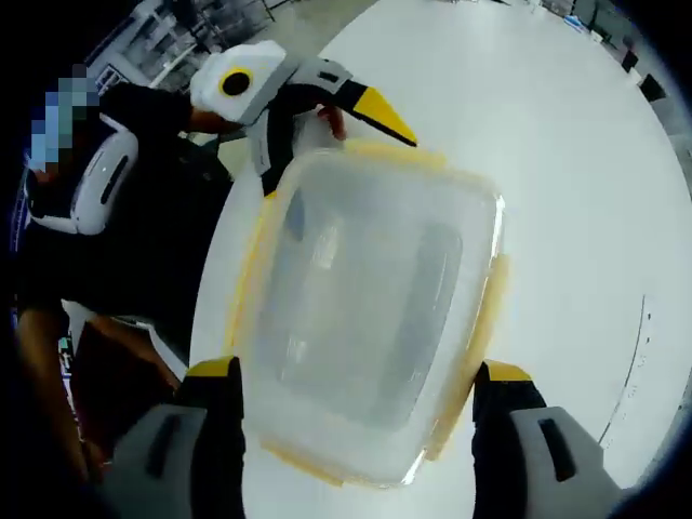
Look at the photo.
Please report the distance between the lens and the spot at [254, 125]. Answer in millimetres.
Its depth is about 176 mm.

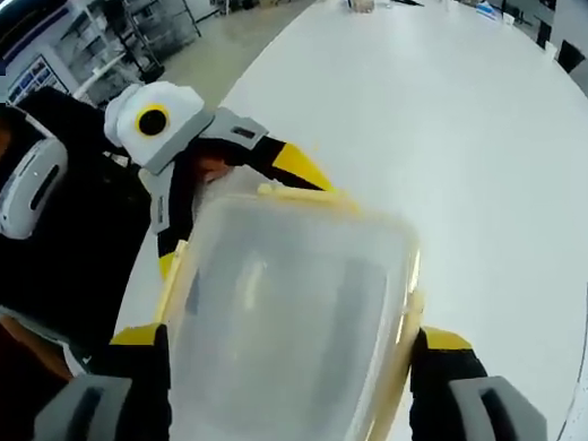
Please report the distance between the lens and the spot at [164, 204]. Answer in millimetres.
Its depth is about 184 mm.

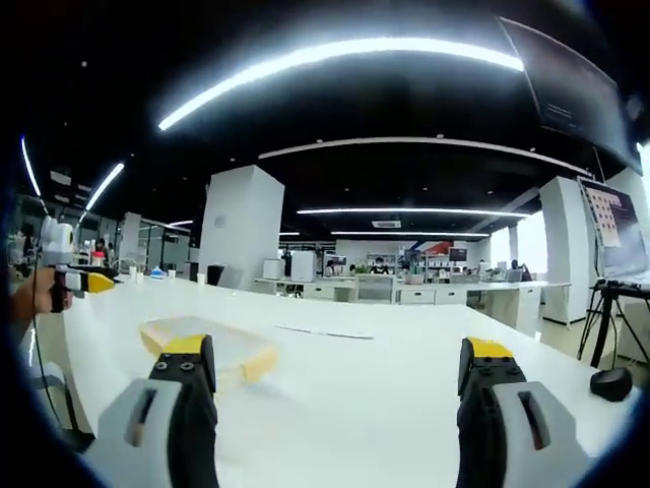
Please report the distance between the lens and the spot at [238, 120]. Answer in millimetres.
Its depth is about 2329 mm.

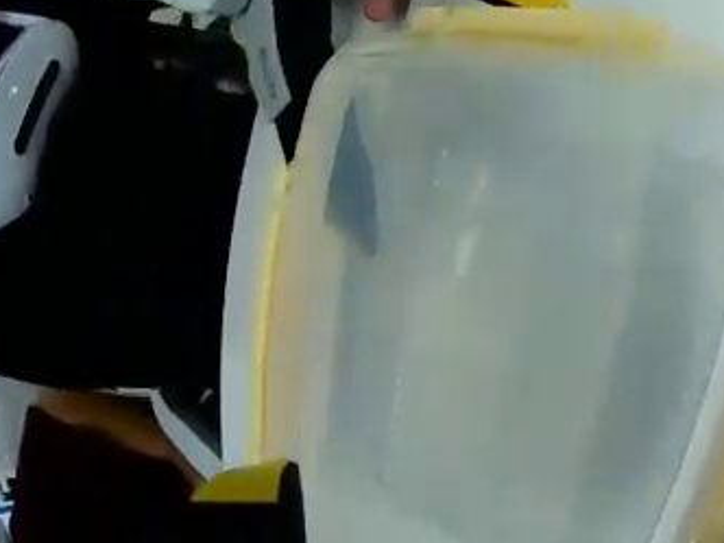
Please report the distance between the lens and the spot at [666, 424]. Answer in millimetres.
Its depth is about 137 mm.

